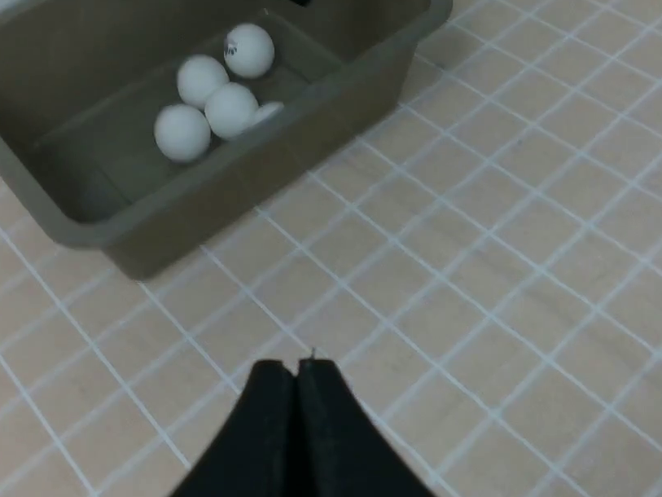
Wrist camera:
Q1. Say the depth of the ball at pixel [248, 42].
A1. 56.5 centimeters

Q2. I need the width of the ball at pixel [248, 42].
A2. 3.9 centimeters

